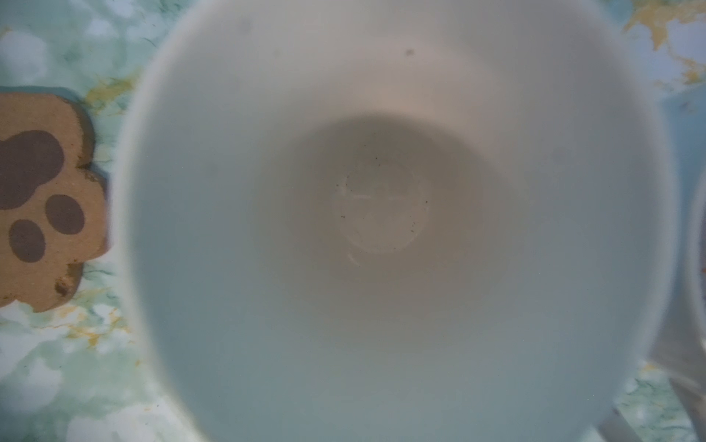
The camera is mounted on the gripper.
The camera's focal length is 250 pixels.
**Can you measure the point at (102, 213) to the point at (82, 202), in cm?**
Approx. 1.2cm

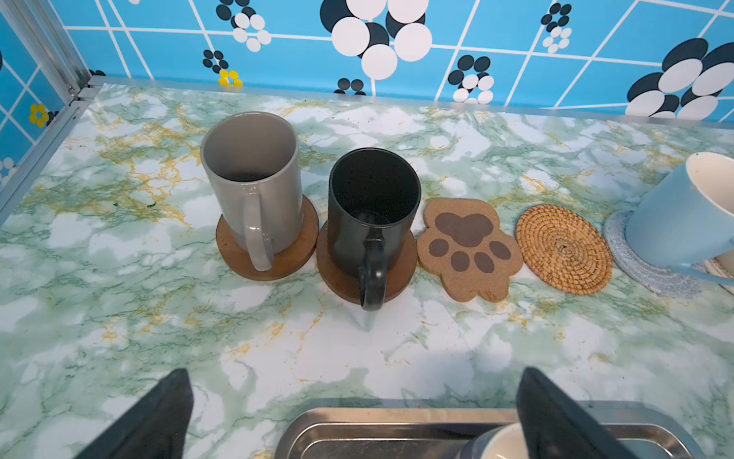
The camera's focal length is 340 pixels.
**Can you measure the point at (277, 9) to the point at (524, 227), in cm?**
Approx. 42.0cm

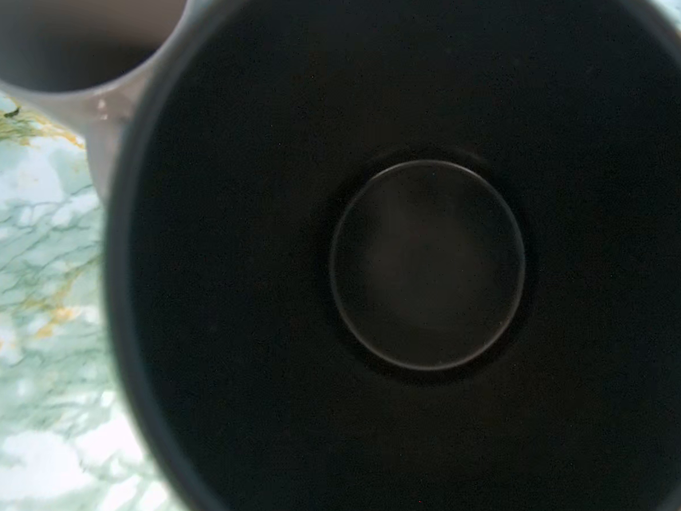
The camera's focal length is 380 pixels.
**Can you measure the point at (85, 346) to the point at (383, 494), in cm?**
Approx. 24.6cm

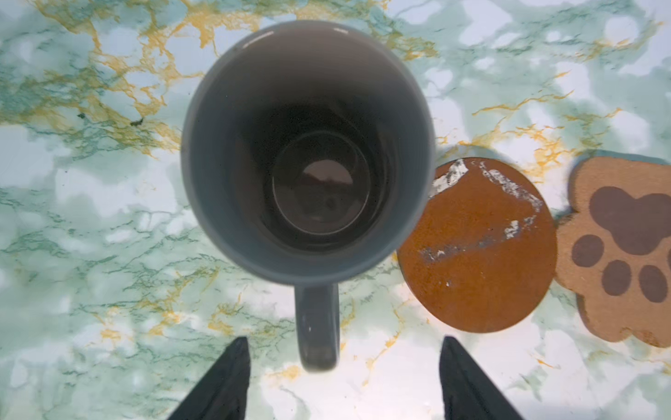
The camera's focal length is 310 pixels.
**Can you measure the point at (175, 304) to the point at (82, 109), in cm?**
Approx. 14.6cm

